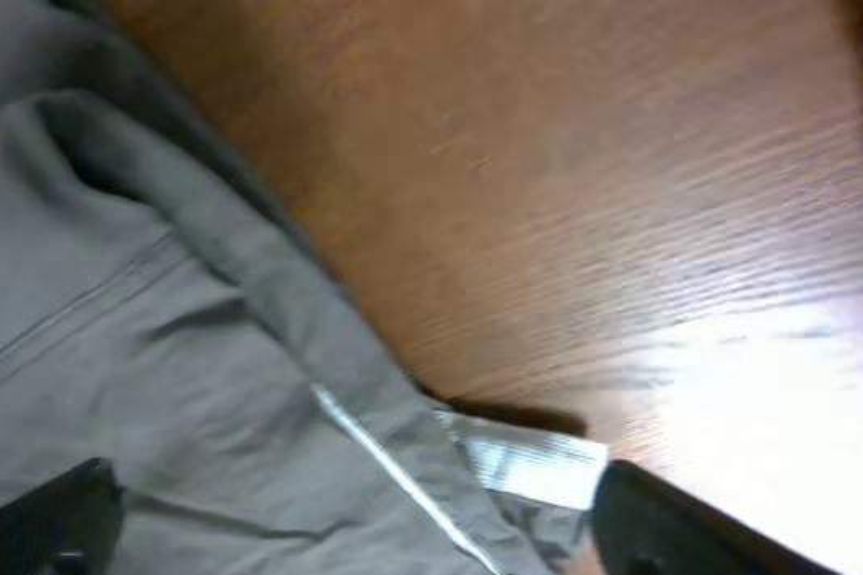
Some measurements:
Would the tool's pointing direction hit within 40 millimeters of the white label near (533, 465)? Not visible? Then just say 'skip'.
nope
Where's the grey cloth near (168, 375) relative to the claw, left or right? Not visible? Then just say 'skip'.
left
